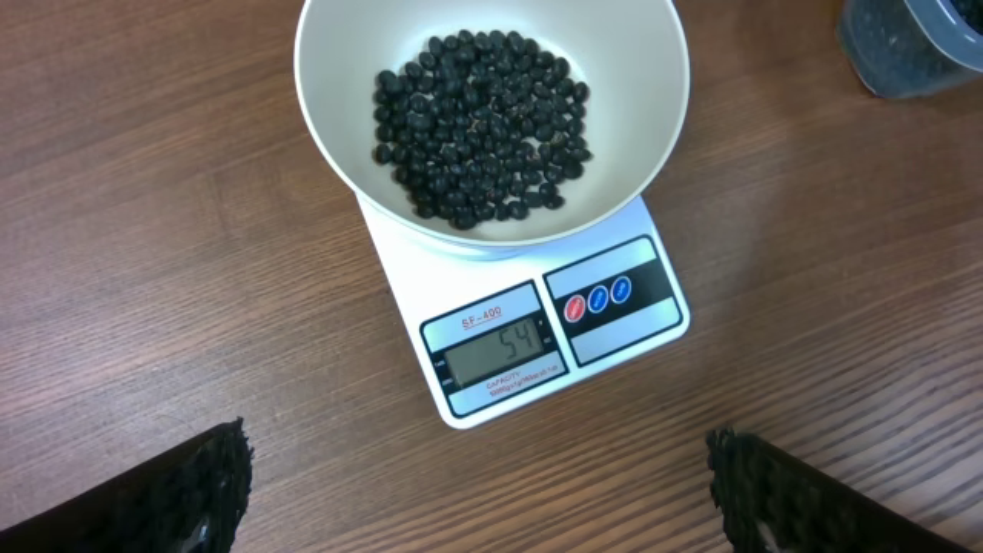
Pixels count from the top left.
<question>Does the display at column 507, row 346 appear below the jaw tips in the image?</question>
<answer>No</answer>
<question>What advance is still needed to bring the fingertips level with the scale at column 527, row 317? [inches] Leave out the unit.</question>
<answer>6.5</answer>
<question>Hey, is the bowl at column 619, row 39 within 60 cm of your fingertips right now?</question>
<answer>Yes</answer>
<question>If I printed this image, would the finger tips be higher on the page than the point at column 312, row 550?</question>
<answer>Yes</answer>
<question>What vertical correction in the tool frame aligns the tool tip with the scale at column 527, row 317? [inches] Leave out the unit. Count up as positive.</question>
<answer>-2.7</answer>
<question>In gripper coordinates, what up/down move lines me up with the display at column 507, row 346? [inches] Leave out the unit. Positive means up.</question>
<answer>-3.2</answer>
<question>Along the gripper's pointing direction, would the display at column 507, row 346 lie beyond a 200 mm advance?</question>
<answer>No</answer>
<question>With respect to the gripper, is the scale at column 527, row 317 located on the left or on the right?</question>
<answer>right</answer>
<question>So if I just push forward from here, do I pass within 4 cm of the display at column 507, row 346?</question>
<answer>No</answer>
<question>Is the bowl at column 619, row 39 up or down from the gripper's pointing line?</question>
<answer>up</answer>
